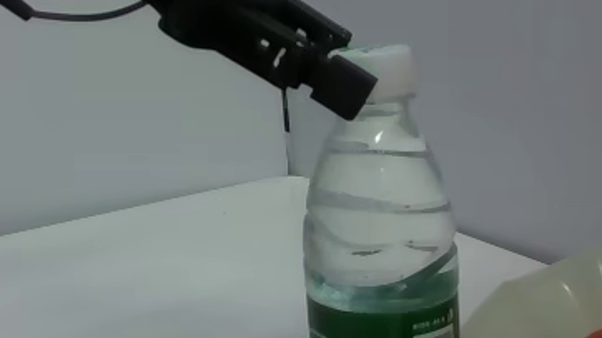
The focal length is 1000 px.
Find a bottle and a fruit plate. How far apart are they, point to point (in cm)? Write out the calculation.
Bottle: pixel (378, 228), depth ≈ 37.0 cm
Fruit plate: pixel (544, 312), depth ≈ 46.2 cm
Difference in the image plane ≈ 10.2 cm
Depth difference = 46.2 − 37.0 = 9.2 cm
Straight-line distance = √(difference in the image plane² + depth difference²) = √(10.2² + 9.2²) = 13.7 cm
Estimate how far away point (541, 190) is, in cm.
65.4
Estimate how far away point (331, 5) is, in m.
0.832
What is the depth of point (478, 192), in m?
0.710
